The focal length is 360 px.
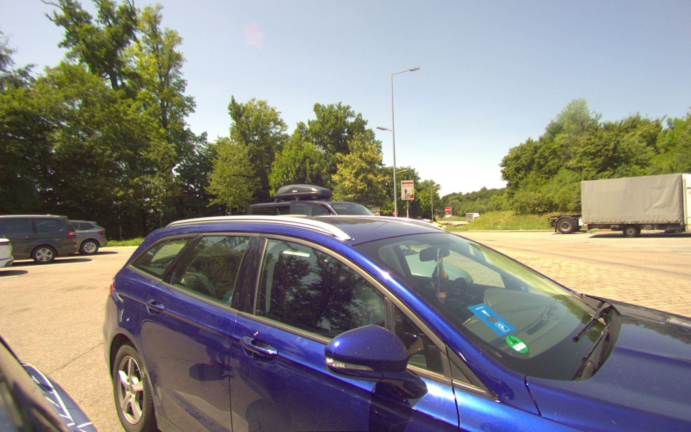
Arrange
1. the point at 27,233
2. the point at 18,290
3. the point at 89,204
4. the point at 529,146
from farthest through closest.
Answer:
the point at 529,146 → the point at 89,204 → the point at 27,233 → the point at 18,290

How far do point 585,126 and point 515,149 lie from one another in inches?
373

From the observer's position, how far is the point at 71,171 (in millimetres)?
25334

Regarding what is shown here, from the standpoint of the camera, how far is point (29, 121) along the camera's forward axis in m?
25.0

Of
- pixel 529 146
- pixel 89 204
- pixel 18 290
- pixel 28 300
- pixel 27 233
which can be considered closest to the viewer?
pixel 28 300

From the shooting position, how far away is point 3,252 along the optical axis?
9966 mm

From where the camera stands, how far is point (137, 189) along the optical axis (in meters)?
29.9

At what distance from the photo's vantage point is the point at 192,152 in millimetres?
40945

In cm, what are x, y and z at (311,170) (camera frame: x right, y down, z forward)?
(-285, -438, 3631)

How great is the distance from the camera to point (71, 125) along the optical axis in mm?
27193

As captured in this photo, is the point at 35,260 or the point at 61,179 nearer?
the point at 35,260

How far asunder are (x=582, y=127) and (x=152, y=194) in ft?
167

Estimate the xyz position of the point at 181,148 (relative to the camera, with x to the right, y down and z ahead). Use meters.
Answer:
(-15.85, -6.41, 35.88)

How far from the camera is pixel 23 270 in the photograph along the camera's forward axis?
11312 mm

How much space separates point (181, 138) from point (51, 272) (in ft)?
94.5

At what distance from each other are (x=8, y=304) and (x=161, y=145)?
25984 mm

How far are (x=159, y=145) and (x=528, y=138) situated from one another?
44.2 metres

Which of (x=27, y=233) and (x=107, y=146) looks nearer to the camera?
(x=27, y=233)

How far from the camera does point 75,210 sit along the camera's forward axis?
26410 mm

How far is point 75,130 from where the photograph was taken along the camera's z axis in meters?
25.2

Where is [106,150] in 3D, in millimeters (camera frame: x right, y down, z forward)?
(-16660, -4443, 25571)

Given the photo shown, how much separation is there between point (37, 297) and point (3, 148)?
65.4ft

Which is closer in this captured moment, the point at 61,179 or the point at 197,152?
the point at 61,179
